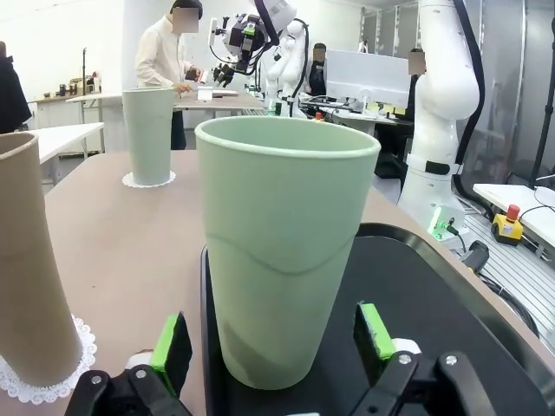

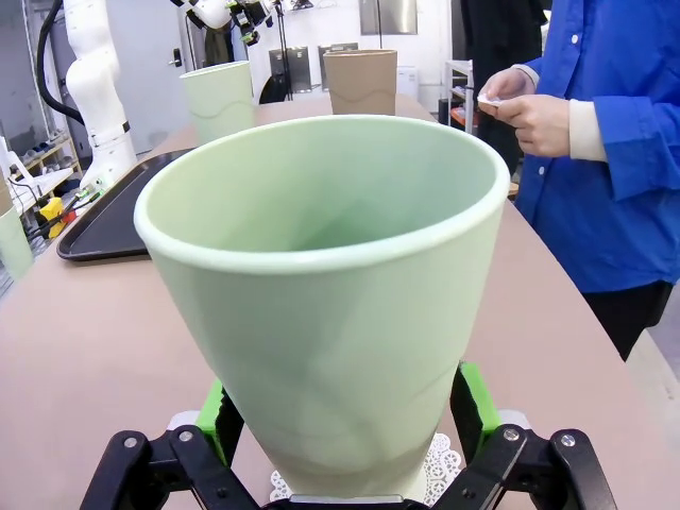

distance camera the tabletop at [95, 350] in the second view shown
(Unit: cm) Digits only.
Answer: 26.0
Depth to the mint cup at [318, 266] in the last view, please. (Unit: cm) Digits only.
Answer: 5.2
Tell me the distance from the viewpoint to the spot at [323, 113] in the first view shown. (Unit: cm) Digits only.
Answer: 224.1
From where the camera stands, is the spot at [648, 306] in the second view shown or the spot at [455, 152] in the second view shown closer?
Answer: spot at [455, 152] in the second view shown
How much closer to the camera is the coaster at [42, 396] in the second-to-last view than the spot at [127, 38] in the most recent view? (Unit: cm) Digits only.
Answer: 310.9
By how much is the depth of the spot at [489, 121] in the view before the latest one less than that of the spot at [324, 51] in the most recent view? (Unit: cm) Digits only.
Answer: 98.8
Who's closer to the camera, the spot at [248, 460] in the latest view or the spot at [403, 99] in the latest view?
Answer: spot at [248, 460] in the latest view
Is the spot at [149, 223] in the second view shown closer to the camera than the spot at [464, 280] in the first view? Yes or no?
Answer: yes
